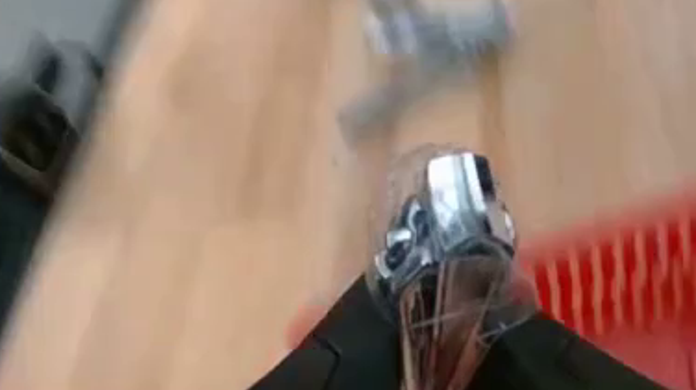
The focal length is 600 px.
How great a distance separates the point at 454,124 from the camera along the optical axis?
28.0cm

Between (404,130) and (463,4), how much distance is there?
8.5 cm

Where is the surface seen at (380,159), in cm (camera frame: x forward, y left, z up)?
(28.1, -1.5, 1.6)

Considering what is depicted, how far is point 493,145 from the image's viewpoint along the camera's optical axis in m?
0.27

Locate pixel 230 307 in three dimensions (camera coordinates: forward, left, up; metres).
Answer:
(0.264, 0.051, -0.049)

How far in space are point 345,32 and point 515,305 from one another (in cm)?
27.1

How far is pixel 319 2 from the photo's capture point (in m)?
0.35

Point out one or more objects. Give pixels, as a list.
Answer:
- clear-wrapped silvery clipper (447,217)

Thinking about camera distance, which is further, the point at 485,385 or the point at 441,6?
the point at 441,6

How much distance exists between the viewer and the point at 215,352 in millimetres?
255

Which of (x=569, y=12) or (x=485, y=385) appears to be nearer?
(x=485, y=385)

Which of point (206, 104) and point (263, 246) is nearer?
point (263, 246)

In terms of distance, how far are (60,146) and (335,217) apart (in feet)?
0.53

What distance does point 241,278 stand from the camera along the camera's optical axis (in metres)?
0.27

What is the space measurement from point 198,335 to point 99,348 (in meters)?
0.05

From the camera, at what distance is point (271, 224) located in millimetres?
280

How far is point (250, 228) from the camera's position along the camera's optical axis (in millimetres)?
282

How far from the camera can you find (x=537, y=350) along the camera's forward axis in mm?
70
